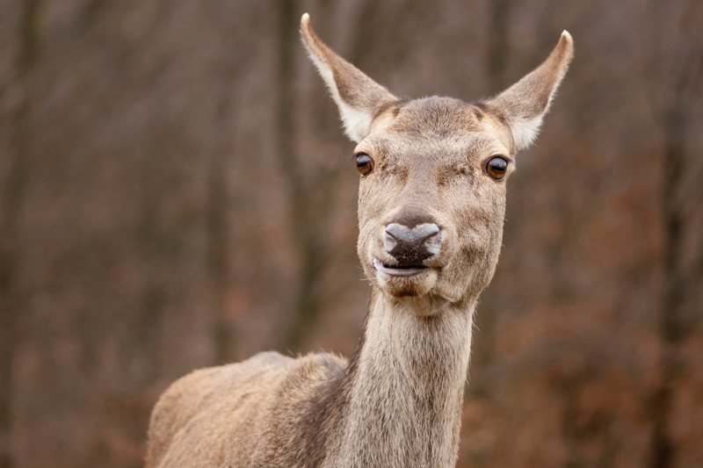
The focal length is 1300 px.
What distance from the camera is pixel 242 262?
747 inches

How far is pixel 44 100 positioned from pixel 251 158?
3.12 m

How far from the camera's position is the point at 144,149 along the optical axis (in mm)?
18797

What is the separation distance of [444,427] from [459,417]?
49 cm

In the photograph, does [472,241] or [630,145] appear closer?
[472,241]

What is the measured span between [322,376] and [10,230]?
11.8m

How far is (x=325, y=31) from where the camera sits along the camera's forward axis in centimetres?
1937

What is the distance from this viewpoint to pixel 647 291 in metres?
17.4

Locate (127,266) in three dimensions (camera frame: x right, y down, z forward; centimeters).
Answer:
(-324, 47, 1880)

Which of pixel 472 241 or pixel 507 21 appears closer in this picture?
pixel 472 241

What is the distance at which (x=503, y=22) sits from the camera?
735 inches

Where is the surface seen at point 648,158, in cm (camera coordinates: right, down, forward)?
(398, -101, 1742)

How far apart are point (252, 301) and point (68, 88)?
13.4 ft

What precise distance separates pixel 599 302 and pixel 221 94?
246 inches

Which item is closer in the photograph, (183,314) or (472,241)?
(472,241)

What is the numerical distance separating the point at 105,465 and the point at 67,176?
4186 millimetres

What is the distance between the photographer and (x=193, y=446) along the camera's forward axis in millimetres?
9008

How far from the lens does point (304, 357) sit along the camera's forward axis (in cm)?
861

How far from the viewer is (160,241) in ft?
62.2

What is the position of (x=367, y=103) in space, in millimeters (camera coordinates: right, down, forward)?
(108, -867, 8594)

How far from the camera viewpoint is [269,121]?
63.0 ft
